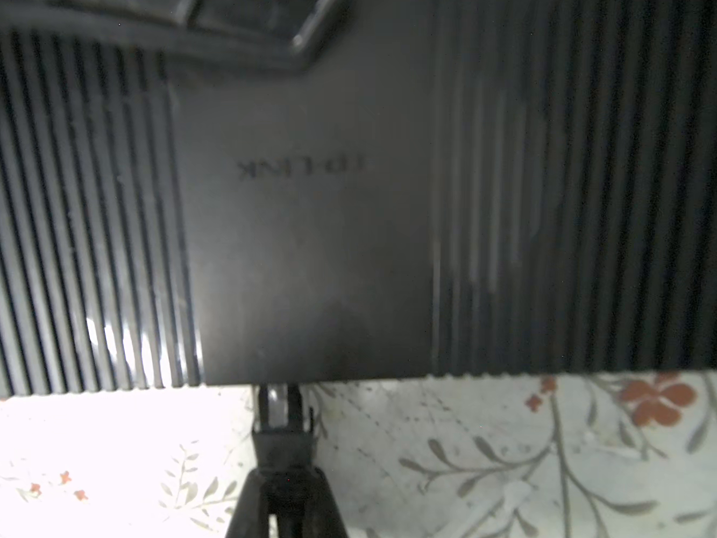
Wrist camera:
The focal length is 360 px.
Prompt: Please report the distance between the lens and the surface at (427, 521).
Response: It's roughly 9.9 cm from the lens.

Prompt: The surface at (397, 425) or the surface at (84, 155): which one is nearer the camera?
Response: The surface at (84, 155) sits closer.

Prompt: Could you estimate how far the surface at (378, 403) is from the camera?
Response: I'd say 9.1 cm.

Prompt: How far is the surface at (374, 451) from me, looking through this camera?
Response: I'd say 9.4 cm.

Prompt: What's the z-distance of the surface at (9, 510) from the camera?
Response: Close to 8.4 cm.

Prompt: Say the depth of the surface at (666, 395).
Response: Close to 10.0 cm.

